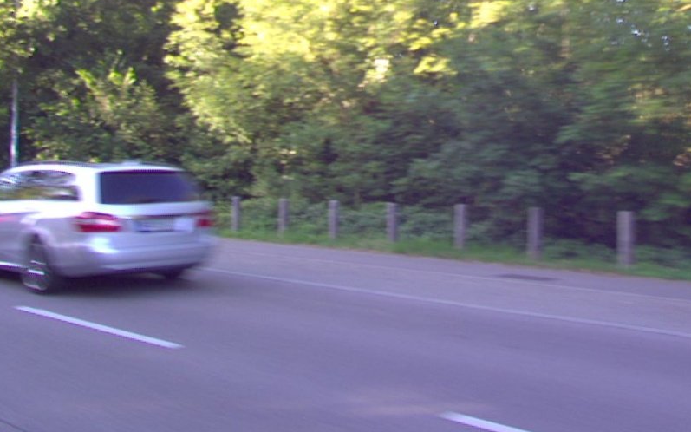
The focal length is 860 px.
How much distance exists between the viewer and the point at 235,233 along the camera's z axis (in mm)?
9070

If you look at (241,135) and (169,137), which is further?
(169,137)

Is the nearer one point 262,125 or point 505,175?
point 505,175

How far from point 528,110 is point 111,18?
1637cm

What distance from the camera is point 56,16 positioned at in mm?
26110

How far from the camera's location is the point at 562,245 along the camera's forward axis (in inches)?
567

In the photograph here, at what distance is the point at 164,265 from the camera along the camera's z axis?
8592 mm

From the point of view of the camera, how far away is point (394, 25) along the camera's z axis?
20.5 meters

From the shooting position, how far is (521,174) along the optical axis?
1390 centimetres

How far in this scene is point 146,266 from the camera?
28.4ft

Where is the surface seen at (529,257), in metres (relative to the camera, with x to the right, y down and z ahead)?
(3.08, 0.67, 14.27)

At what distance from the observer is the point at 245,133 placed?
22.1 meters

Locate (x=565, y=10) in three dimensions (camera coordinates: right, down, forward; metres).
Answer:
(5.05, -4.56, 19.15)

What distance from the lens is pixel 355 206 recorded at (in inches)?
821

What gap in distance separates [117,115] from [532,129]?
45.3 ft

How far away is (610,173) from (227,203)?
7.65 meters

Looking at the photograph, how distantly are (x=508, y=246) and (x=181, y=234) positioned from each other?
7.66 meters

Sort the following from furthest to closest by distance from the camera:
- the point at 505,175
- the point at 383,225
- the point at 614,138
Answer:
the point at 383,225
the point at 505,175
the point at 614,138

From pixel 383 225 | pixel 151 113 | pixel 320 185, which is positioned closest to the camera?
pixel 383 225

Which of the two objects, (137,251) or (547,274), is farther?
(547,274)

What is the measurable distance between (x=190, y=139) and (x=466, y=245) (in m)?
10.6

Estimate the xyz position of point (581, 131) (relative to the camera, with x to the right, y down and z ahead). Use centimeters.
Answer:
(378, -131, 1345)

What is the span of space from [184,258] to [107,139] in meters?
15.7
